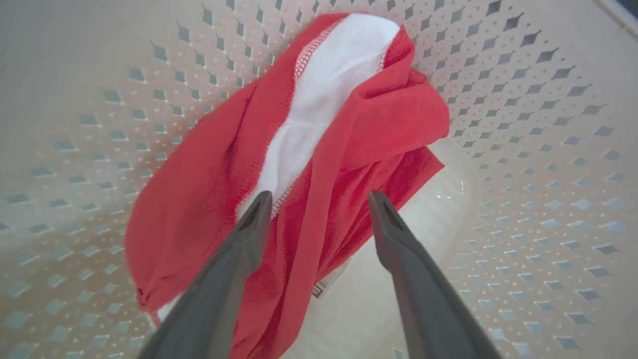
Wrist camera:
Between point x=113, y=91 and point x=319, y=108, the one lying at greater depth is point x=319, y=108.
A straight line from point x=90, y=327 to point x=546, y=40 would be 0.274 m long.
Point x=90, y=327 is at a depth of 0.108 m.
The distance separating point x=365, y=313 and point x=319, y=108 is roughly 0.161 m.
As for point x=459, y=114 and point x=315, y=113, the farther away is point x=459, y=114.
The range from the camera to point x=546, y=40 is 0.121 m.
